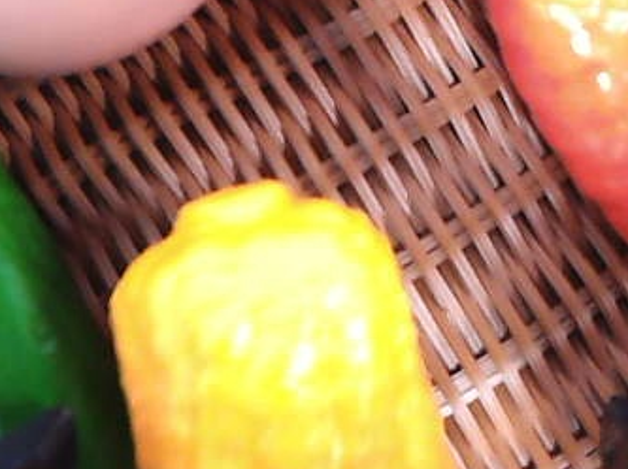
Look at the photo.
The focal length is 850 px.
Please find the distance between the corn at (300, 434) and the gripper's fingertips. Give it in cm.
roughly 1.9 centimetres
